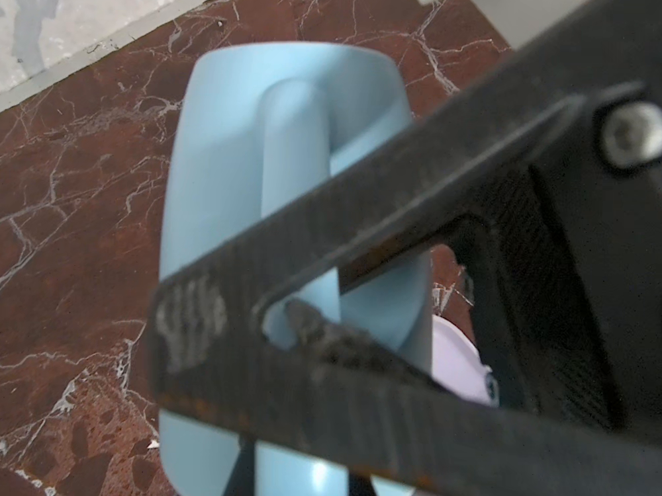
Out of the point at (276, 159) and the point at (651, 189), which is closer in? Answer: The point at (651, 189)
i need the depth for the point at (18, 151)
A rough figure will do. Answer: 331 mm
what depth is the point at (63, 197) at
A rough figure will do. Answer: 321 mm
